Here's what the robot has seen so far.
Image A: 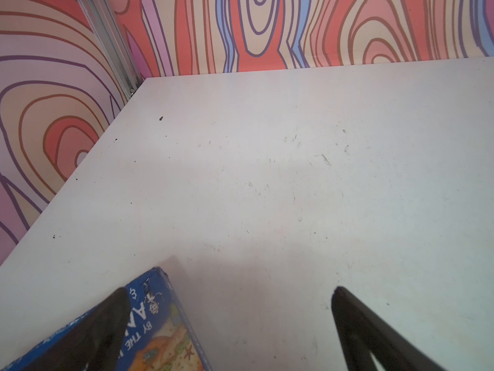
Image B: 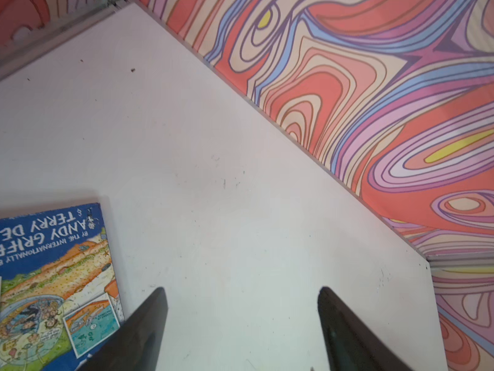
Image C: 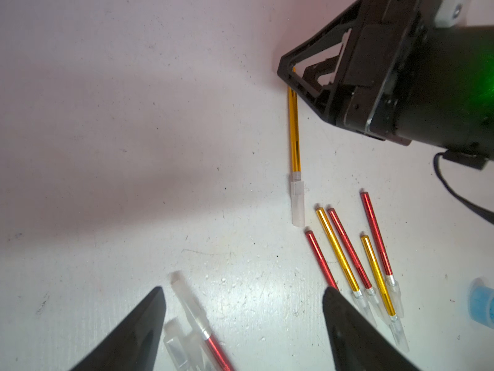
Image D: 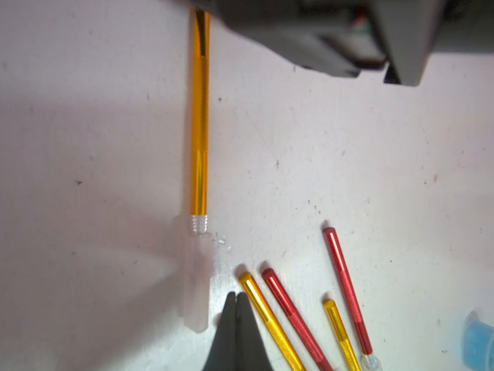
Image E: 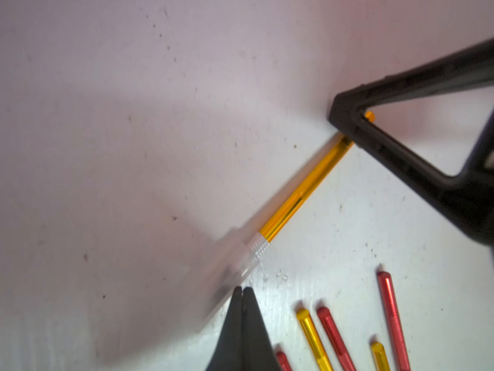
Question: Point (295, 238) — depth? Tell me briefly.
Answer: Close to 4.6 inches.

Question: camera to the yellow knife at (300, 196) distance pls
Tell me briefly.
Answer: About 4.5 inches.

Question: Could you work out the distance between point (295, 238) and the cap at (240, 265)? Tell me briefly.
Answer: They're about 1.3 inches apart.

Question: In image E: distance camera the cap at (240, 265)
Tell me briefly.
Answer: 4.1 inches, roughly.

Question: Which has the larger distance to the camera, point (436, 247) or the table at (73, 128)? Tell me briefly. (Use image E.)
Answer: Point (436, 247).

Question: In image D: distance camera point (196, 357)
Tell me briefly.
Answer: 4.2 inches from the camera.

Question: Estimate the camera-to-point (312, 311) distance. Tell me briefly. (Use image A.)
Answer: Around 5.8 inches.

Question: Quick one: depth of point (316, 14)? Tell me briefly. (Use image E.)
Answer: The camera is 4.4 inches from point (316, 14).

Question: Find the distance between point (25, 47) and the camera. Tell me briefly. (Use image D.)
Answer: Approximately 2.8 inches.

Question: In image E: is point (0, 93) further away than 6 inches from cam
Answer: no

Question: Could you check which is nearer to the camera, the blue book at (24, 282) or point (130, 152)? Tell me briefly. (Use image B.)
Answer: The blue book at (24, 282) is closer.

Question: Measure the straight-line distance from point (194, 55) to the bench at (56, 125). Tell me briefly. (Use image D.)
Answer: Looks like 2.5 inches.

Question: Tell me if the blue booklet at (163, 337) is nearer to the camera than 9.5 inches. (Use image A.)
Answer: yes

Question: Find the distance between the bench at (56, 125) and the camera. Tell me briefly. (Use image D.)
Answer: About 3.0 inches from the camera.

